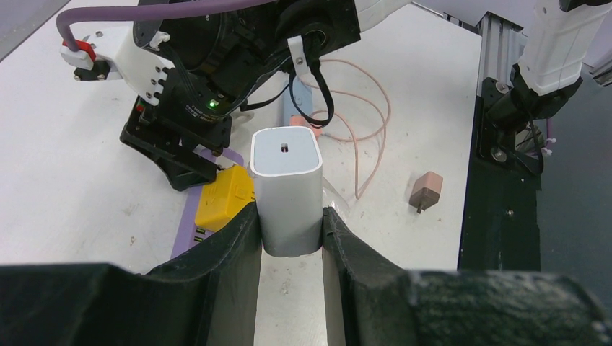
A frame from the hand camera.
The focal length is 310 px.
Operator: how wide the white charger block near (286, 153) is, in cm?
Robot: Close to 2.5cm.
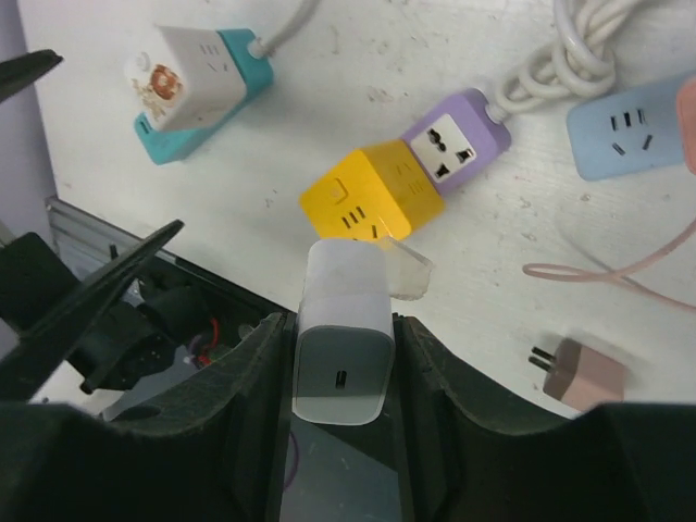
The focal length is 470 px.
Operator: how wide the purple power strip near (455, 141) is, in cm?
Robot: Close to 5.2cm.
